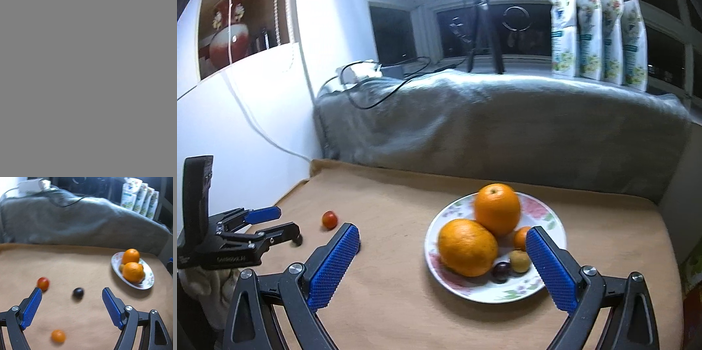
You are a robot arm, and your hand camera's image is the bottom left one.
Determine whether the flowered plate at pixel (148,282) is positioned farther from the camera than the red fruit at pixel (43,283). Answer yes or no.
Yes.
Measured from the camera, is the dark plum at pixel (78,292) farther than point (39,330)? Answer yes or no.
Yes.
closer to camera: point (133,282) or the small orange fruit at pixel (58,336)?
The small orange fruit at pixel (58,336).
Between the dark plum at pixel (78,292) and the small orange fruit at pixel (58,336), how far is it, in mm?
109 millimeters.
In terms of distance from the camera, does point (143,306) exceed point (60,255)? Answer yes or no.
No.
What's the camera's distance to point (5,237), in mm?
263 millimeters.
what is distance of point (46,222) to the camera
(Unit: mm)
277 millimeters.
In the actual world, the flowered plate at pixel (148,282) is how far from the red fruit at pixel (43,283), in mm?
328 millimeters.
